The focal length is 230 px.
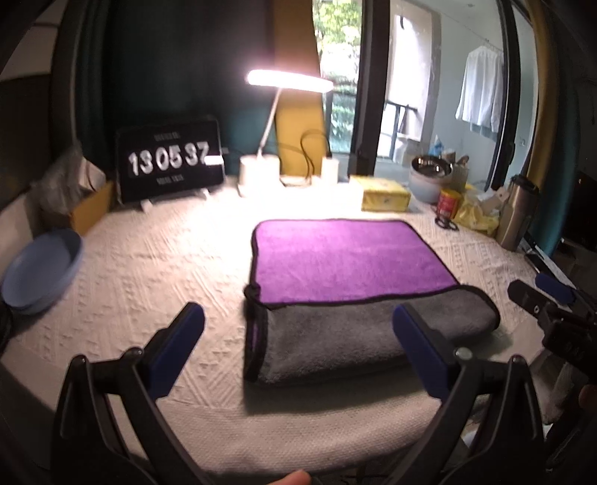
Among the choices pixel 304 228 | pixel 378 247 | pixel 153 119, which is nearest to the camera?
pixel 378 247

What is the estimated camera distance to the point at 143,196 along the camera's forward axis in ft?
1.324

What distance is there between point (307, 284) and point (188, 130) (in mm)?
439

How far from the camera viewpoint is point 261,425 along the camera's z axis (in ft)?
0.437

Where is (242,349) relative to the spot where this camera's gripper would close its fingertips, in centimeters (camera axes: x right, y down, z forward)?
(-5.1, 6.7, 6.3)

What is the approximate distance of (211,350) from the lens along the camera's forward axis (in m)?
0.188

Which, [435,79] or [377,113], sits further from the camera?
[435,79]

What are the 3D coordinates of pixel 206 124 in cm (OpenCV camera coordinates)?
(-21.5, -27.6, 46.0)

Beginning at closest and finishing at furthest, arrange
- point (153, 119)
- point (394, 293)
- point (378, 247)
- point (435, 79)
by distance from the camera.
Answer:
point (394, 293) < point (378, 247) < point (153, 119) < point (435, 79)

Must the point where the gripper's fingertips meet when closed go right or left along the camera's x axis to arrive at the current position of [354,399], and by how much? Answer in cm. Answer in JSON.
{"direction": "right", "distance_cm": 4.9}

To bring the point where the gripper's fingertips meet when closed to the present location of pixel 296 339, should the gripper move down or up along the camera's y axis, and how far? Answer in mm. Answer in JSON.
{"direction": "down", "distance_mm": 55}

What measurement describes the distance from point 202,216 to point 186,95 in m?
0.312

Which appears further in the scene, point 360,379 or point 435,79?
point 435,79

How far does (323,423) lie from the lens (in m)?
0.138

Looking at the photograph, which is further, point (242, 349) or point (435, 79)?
point (435, 79)

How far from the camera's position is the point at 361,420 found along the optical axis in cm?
13.9

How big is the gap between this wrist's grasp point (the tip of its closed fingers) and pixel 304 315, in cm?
9.8

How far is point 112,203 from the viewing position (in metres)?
0.386

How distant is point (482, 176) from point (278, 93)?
7.905ft

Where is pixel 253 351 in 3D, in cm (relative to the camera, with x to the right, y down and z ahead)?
(-3.6, 9.1, 17.1)

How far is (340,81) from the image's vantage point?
7.030 feet

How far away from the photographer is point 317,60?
377 mm

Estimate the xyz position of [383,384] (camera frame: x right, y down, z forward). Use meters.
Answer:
(0.078, 0.130, 0.168)

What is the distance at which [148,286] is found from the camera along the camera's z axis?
0.240 m

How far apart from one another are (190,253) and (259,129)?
0.338 m

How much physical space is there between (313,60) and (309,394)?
1.841ft

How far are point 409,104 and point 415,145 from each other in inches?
20.51
